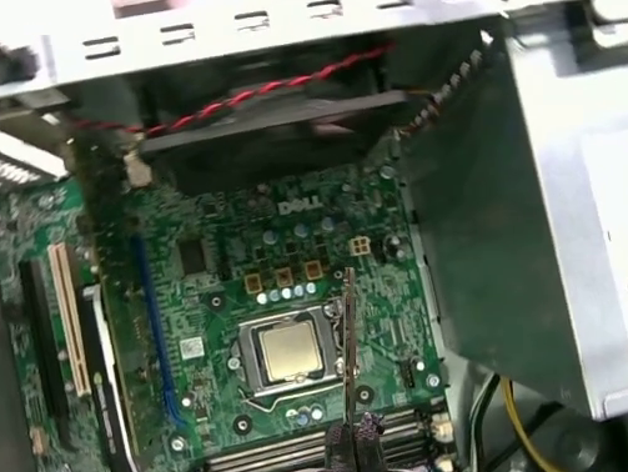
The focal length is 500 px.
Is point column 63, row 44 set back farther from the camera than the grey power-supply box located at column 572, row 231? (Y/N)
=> N
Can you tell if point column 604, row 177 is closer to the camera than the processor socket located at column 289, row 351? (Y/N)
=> Y
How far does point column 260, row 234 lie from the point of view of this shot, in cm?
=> Its depth is about 30.1 cm.
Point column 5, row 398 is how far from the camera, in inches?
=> 10.7 in or so.
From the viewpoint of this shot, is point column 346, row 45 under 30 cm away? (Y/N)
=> Y
